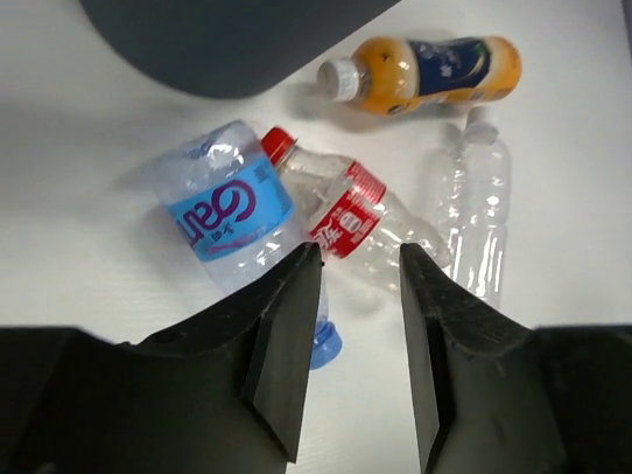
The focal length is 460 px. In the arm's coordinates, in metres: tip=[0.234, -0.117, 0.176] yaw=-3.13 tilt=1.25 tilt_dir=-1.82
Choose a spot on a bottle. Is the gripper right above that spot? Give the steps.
Bottle: at (392, 76)
Going straight down, the gripper lands at: (200, 287)
Offset right in the image ≈ 0.107 m
Offset up in the image ≈ 0.155 m
Image right, in the arm's axes = (cos(yaw), sin(yaw)) = (cos(-3.13), sin(-3.13)) = (-1.000, -0.012)
Image up, in the arm's axes = (-sin(yaw), cos(yaw)) = (0.012, -1.000)
Move = offset right · image right + offset up · image up = 0.107 · (-1.000, -0.012) + 0.155 · (0.012, -1.000) = (-0.105, -0.156) m
New position = tip + move = (0.234, -0.117) + (-0.105, -0.156) = (0.129, -0.273) m
Distance to move = √((-0.105)² + (-0.156)²) = 0.188 m
Lined up (within 0.02 m)? 0.188 ≥ 0.02, so no
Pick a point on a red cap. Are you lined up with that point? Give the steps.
Red cap: at (278, 141)
Going straight down, the gripper lands at: (200, 287)
Offset right in the image ≈ 0.032 m
Offset up in the image ≈ 0.094 m
Image right, in the arm's axes = (cos(yaw), sin(yaw)) = (cos(-3.13), sin(-3.13)) = (-1.000, -0.012)
Image up, in the arm's axes = (-sin(yaw), cos(yaw)) = (0.012, -1.000)
Move = offset right · image right + offset up · image up = 0.032 · (-1.000, -0.012) + 0.094 · (0.012, -1.000) = (-0.031, -0.094) m
New position = tip + move = (0.234, -0.117) + (-0.031, -0.094) = (0.203, -0.211) m
Distance to move = √((-0.031)² + (-0.094)²) = 0.099 m
Lined up (within 0.02 m)? 0.099 ≥ 0.02, so no
